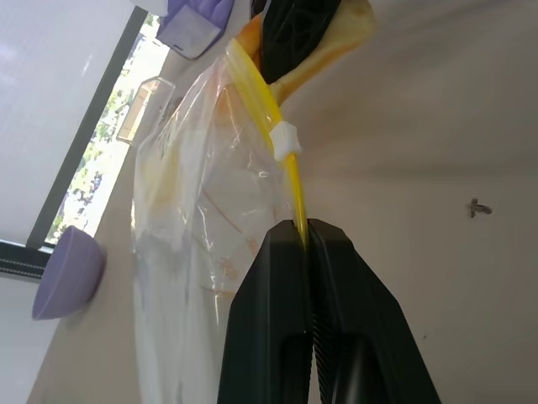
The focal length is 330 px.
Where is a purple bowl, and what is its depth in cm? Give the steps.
Location: (73, 269)
Edges: (51, 318), (90, 236)
Apparent span = sqrt((90 - 51)^2 + (318 - 236)^2) = 91 px
Physical span: about 11.0 cm
Distance = focal length * physical span / apparent span = 330 * 11.0 / 91 = 39.9 cm
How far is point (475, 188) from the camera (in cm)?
11.9
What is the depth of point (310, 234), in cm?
8.4
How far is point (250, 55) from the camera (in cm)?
13.5
